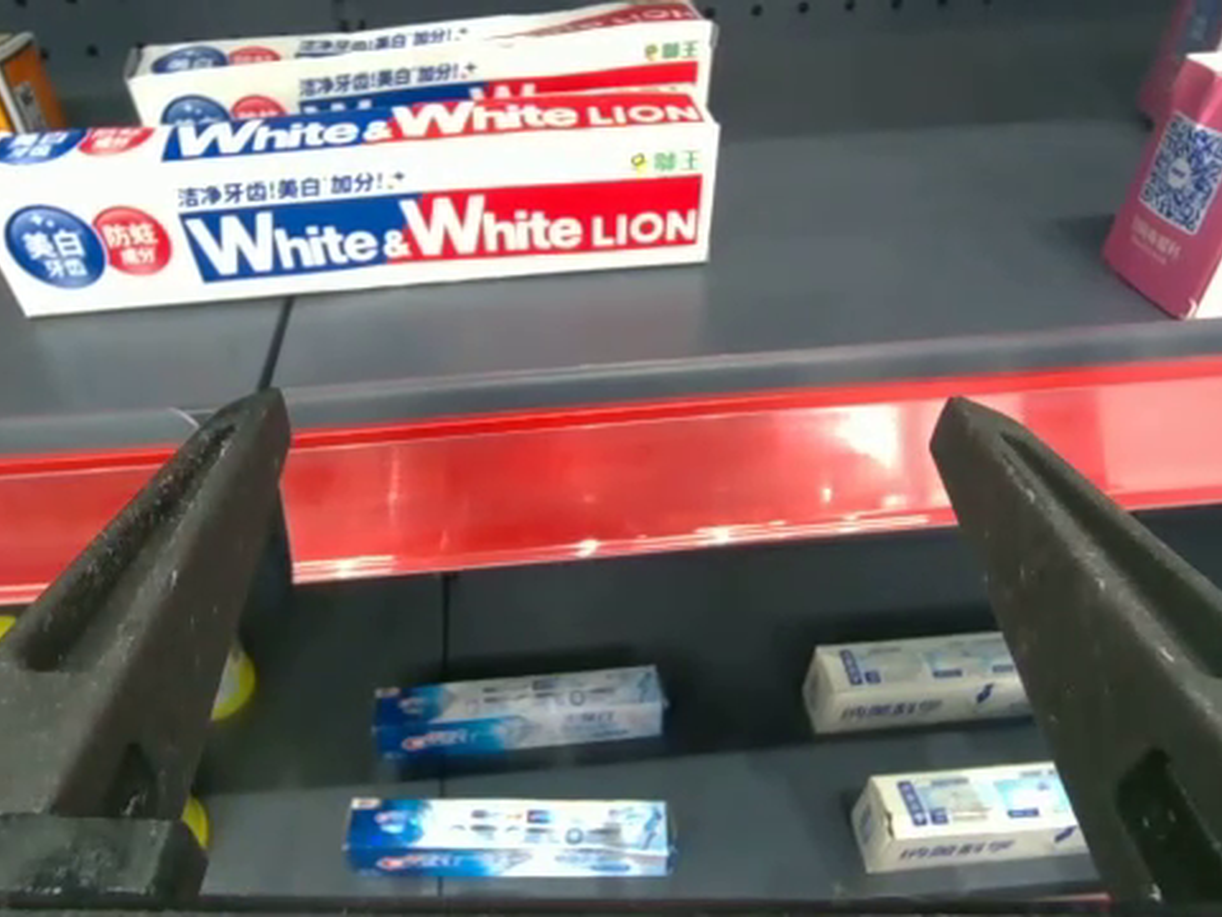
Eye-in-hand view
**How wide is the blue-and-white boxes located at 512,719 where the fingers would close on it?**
That'd be about 49 mm.

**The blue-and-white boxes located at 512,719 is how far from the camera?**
About 586 mm from the camera.

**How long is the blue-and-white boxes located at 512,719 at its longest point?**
Approximately 205 mm.

